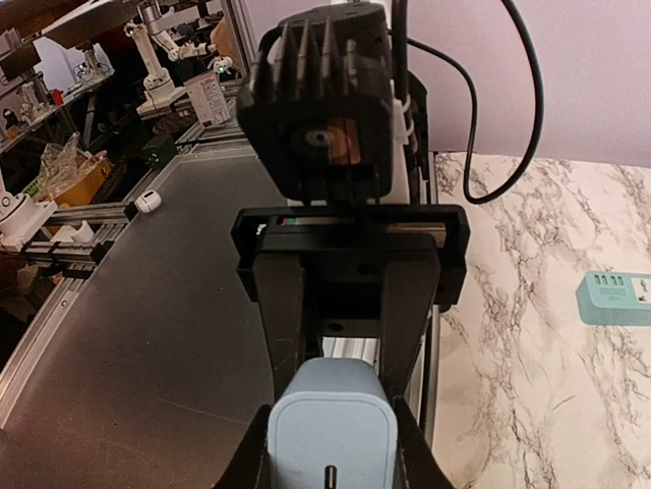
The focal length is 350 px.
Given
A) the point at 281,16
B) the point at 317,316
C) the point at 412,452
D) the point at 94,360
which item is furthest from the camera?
the point at 281,16

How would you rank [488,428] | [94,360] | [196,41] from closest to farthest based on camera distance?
[488,428]
[94,360]
[196,41]

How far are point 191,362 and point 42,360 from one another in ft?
0.859

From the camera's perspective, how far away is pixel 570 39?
40.9cm

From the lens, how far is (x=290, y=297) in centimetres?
12.7

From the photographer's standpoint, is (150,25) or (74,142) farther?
(74,142)

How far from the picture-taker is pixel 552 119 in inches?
20.29

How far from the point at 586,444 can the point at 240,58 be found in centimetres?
72.1

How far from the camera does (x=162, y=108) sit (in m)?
1.042

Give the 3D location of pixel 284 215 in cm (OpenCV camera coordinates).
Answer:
(-1.4, -1.1, 15.1)

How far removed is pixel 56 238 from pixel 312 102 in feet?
2.569

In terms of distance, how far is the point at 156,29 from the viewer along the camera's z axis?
0.595 meters

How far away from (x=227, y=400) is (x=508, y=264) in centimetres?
33.7

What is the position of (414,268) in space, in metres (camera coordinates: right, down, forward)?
(0.035, 0.009, 0.123)

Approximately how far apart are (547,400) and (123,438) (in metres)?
0.413

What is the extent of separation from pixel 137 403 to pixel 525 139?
727 millimetres

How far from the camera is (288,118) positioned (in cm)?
7.9

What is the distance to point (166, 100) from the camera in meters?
1.040

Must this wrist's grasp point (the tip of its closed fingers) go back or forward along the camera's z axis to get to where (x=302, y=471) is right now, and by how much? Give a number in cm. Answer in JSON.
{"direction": "back", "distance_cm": 2.9}

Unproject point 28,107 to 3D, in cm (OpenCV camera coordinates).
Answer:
(-231.6, -107.9, 201.8)

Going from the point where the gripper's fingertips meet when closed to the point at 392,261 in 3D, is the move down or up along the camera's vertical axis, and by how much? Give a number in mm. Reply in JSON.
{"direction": "up", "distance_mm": 45}

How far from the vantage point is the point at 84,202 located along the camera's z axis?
802 mm

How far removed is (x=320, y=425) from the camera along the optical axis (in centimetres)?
6.7

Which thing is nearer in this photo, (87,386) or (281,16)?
(87,386)

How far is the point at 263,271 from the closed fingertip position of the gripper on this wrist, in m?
0.061

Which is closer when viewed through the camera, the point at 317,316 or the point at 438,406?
the point at 317,316

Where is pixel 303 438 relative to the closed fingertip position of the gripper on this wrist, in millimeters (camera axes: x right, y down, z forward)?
(-4, -10, -27)
